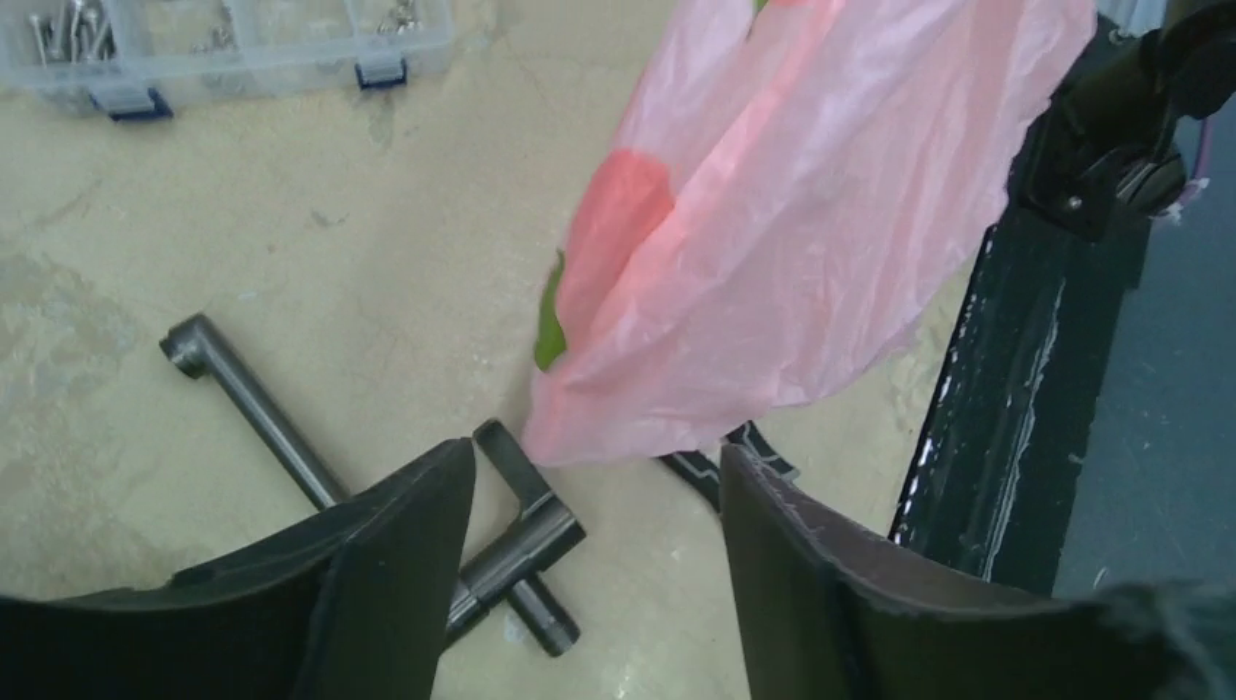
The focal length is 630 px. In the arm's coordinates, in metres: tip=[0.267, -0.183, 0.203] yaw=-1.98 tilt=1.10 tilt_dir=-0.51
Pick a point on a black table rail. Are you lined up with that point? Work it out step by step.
Black table rail: at (1006, 365)
Where the gripper would land if lowered straight down: (541, 487)
Error right in the picture ~ 0.307 m
Error up in the picture ~ 0.084 m
Picture right, in the arm's axes = (cos(yaw), sin(yaw)) = (cos(-1.98), sin(-1.98)) = (-0.398, -0.917)
Picture up, in the arm's axes = (-sin(yaw), cos(yaw)) = (0.917, -0.398)
Move = error right * picture right + error up * picture up = 0.307 * (-0.398, -0.917) + 0.084 * (0.917, -0.398) = (-0.045, -0.315) m
Target = tip + move = (0.267, -0.183) + (-0.045, -0.315) = (0.222, -0.498) m
Distance to move = sqrt((-0.045)**2 + (-0.315)**2) = 0.318 m
Lined up (within 0.02 m)? 0.318 >= 0.02, so no
